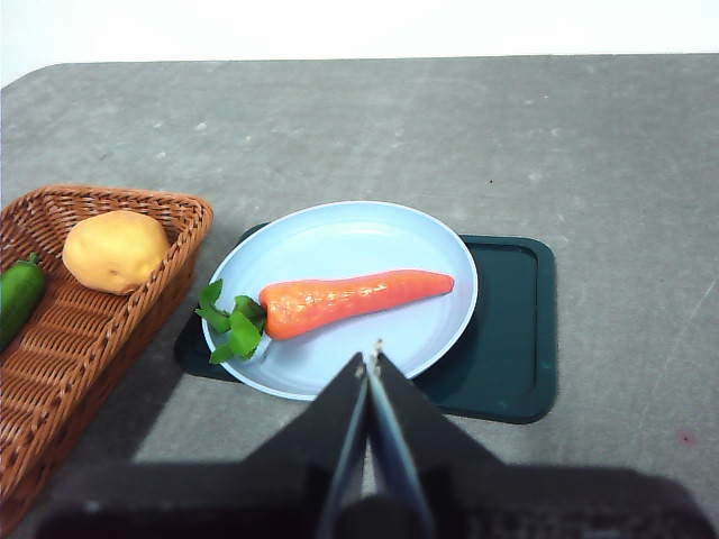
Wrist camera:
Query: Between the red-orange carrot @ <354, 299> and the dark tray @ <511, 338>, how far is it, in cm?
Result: 11.1 cm
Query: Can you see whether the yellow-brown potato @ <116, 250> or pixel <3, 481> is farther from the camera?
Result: the yellow-brown potato @ <116, 250>
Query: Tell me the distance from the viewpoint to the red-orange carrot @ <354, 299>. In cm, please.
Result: 35.0 cm
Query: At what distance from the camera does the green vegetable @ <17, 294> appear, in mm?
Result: 394 mm
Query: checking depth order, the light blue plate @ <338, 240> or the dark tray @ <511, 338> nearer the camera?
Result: the dark tray
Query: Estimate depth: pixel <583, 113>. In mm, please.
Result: 555 mm
